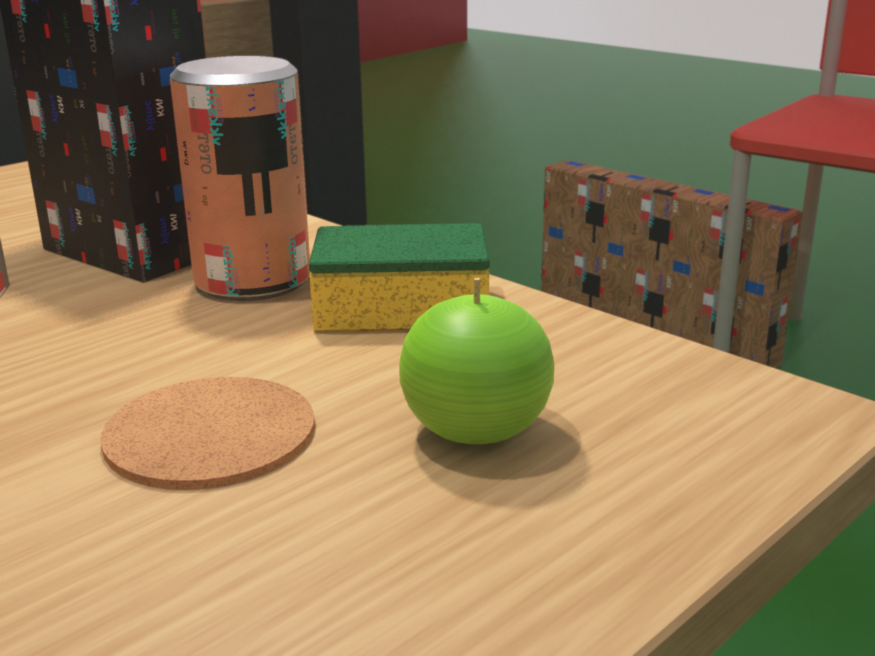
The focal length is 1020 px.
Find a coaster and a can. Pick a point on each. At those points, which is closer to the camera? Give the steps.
Coaster: at (207, 433), depth: about 41.8 cm
Can: at (242, 175), depth: about 52.6 cm
Compare the depths: 41.8 < 52.6
Closer to the camera: coaster
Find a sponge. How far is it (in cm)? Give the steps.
Location: (392, 272)
Edge pixels: (310, 279), (489, 275)
Size in pixels = sqrt((489 - 310)^2 + (279 - 275)^2) = 179 px
Physical size: about 8.9 cm
Distance from the camera = focal length * physical size / size in pixels = 1020 * 8.9 / 179 = 50.7 cm
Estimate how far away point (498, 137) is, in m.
3.599
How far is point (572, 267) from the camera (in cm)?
210.4
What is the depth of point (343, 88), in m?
2.528
